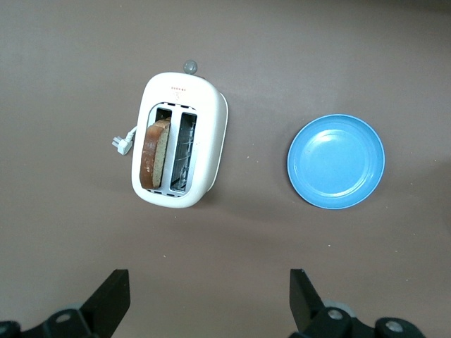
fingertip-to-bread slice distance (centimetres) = 27
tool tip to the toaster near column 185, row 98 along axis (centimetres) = 28
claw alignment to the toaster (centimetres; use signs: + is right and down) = [-6, -15]
